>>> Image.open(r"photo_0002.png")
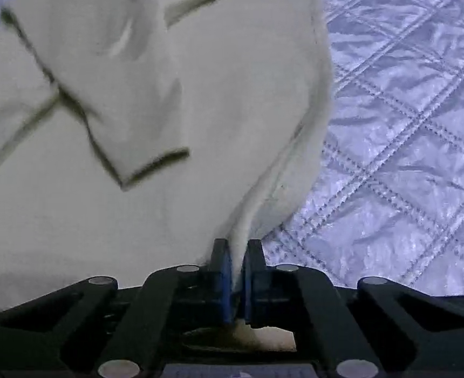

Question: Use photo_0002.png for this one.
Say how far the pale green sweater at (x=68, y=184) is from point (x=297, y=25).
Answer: About 6.9 inches.

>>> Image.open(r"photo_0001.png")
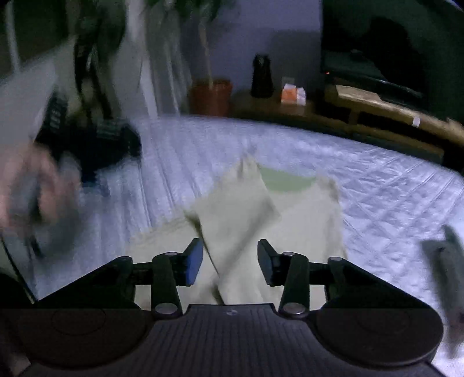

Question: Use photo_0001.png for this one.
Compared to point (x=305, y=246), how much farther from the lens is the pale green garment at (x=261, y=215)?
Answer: About 2.1 inches.

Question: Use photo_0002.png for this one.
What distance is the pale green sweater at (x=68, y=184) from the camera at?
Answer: About 8.4 inches.

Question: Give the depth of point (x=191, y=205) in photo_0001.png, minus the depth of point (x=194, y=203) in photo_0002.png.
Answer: 8.1 inches.

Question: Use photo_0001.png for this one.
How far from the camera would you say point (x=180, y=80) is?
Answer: About 45.9 inches.

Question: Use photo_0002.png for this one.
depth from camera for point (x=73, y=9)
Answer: About 12.3 inches.

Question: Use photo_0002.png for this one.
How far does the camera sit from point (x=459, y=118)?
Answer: About 7.6 inches.

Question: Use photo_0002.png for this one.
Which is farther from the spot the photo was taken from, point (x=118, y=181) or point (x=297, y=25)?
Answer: Point (x=297, y=25).

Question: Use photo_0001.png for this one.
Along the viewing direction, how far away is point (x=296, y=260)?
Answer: About 3.5 inches.

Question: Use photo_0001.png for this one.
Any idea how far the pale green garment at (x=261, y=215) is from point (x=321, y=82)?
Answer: About 47.3 inches.

